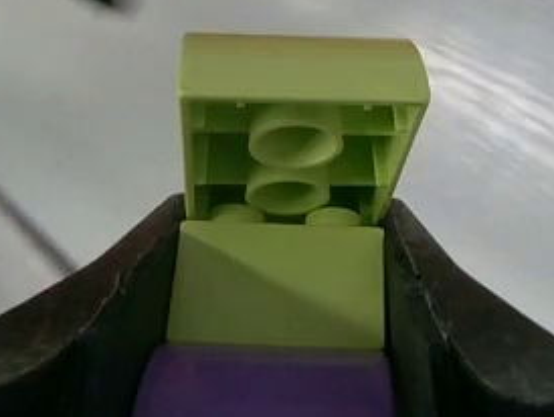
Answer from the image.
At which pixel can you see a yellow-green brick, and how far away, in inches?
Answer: column 300, row 148, 4.6 inches
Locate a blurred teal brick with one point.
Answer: This photo doesn't show any blurred teal brick.
